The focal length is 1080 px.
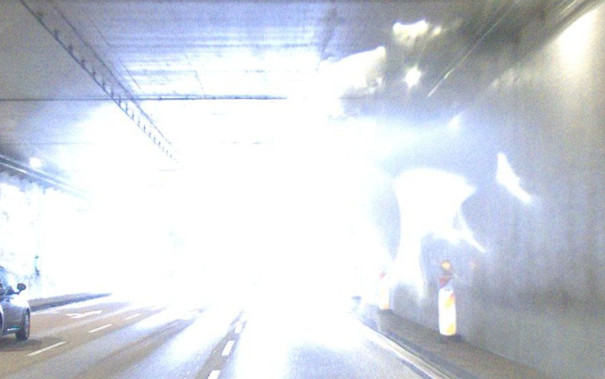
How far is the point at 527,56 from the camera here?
1519 cm

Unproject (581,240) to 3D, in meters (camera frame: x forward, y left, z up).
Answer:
(12.73, -3.29, -0.57)

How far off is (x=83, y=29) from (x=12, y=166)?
2100cm

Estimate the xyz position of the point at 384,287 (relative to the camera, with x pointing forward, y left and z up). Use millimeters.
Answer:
(31657, -2421, -2748)

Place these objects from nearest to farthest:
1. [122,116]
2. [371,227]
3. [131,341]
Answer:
[131,341], [122,116], [371,227]

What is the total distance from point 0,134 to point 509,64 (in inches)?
729

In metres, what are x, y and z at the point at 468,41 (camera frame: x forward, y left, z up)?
(17.73, -2.69, 2.28)

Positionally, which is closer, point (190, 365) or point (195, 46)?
point (190, 365)

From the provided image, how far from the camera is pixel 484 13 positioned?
56.6 feet

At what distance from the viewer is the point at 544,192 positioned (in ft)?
47.2

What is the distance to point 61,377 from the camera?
14.3m

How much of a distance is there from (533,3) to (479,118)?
4.52 meters

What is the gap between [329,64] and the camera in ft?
70.4

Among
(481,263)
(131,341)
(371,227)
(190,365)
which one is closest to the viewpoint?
(190,365)

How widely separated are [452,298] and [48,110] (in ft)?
37.9

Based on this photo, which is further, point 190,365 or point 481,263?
point 481,263

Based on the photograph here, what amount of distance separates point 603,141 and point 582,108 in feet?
3.16

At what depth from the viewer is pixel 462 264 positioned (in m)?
20.8

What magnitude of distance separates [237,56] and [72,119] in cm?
923

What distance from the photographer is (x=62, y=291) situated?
149ft

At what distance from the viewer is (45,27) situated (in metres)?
17.4

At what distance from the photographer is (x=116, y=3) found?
52.7 ft

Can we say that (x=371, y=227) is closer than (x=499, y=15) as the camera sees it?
No
